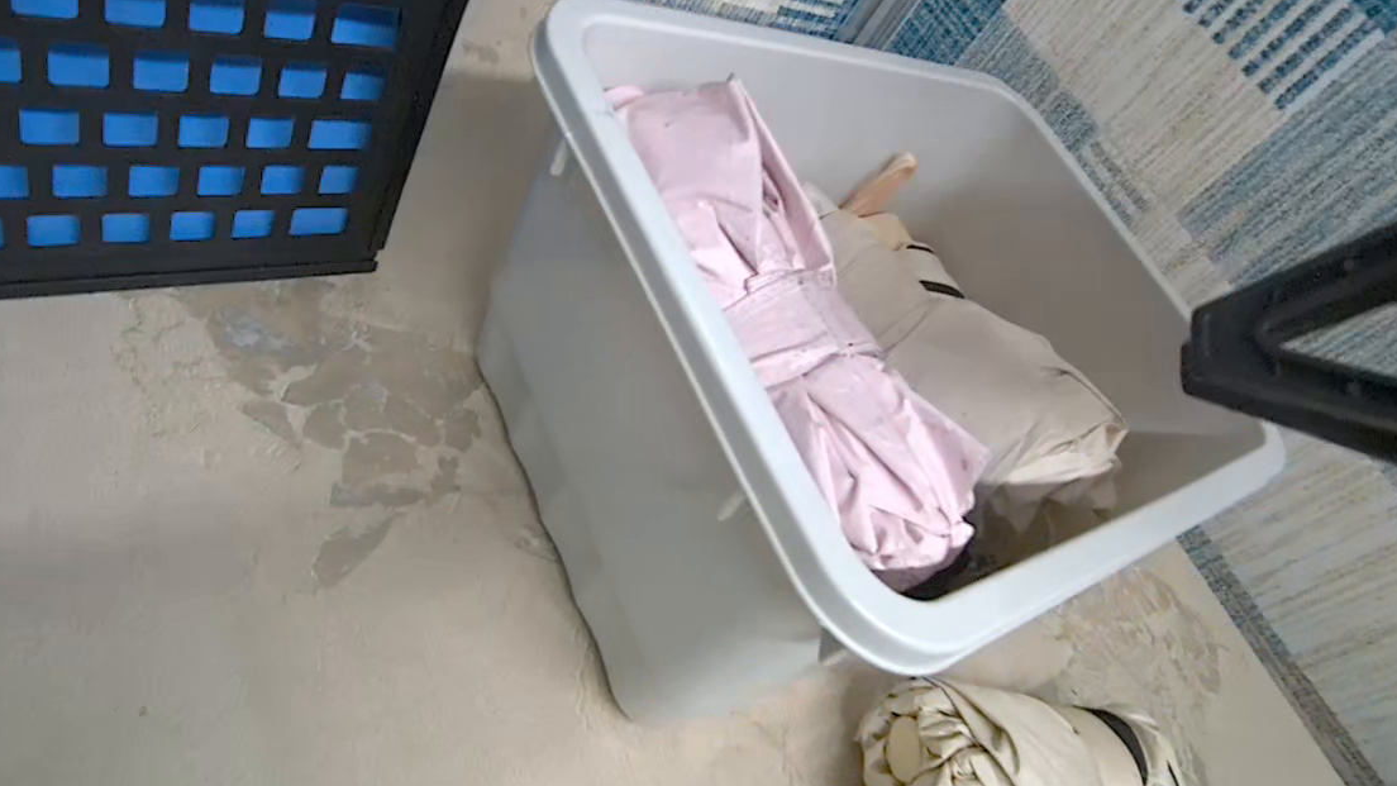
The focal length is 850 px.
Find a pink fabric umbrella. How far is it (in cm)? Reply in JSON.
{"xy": [894, 461], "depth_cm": 23.0}
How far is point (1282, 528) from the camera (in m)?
0.581
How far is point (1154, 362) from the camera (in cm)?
39.2
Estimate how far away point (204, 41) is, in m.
0.244
